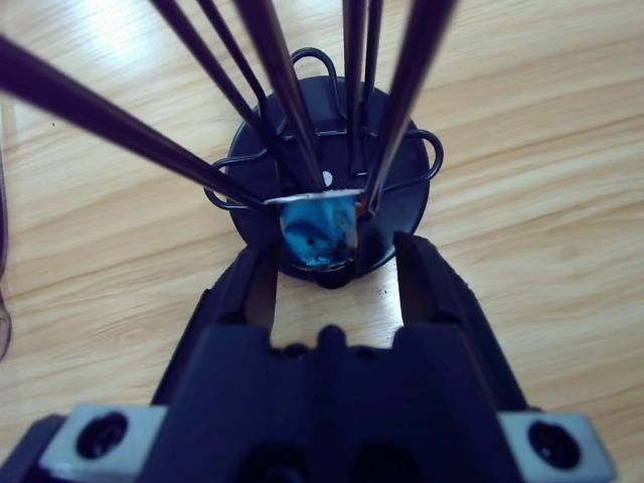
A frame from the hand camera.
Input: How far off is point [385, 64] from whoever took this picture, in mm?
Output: 165 millimeters
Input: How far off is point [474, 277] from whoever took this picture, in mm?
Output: 163 millimeters
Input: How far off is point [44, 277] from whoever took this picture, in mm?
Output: 181 millimeters
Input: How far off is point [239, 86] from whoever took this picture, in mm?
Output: 172 millimeters
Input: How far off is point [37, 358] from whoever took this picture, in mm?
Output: 182 millimeters
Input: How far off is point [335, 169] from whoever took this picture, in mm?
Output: 158 millimeters
